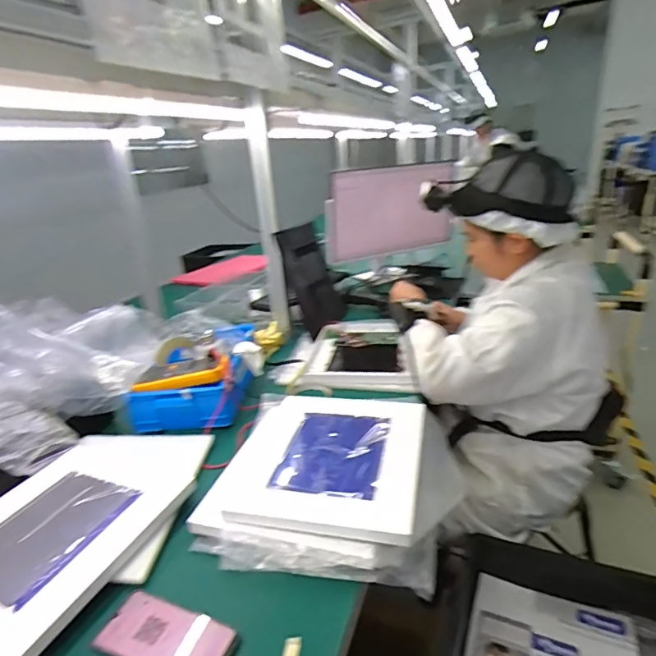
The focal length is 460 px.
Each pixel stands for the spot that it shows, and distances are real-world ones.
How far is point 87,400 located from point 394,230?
1.16m

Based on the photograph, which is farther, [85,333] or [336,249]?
[336,249]

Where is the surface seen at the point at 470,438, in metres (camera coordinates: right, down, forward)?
(0.303, 0.240, 0.986)

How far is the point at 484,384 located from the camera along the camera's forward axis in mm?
868

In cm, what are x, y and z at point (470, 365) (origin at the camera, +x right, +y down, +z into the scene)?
(25.0, 6.9, 81.5)

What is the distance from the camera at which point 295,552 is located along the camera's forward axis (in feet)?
1.80

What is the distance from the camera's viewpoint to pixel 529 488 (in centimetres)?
92.8

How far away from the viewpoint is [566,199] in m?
0.88

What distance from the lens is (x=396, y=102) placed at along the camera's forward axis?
225.3cm

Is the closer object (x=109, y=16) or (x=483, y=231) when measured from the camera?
(x=109, y=16)

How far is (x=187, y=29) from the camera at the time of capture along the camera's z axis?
76.3 cm

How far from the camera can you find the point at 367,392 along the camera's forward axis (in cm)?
93.9

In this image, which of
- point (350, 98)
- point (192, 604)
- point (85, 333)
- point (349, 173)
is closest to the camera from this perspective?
point (192, 604)

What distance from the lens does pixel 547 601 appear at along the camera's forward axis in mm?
891

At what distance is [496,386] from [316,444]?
0.38 meters

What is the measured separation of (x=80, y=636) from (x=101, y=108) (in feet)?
2.29

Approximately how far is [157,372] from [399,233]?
107.6cm

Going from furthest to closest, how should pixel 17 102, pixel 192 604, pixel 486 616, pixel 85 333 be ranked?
pixel 85 333 > pixel 486 616 > pixel 17 102 > pixel 192 604

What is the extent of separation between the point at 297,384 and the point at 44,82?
655mm

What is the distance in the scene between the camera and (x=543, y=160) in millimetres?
840

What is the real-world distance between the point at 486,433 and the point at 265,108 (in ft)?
2.89

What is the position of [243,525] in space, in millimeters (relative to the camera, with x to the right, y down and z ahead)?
(-110, 258, 579)

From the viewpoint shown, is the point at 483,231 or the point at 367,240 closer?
the point at 483,231
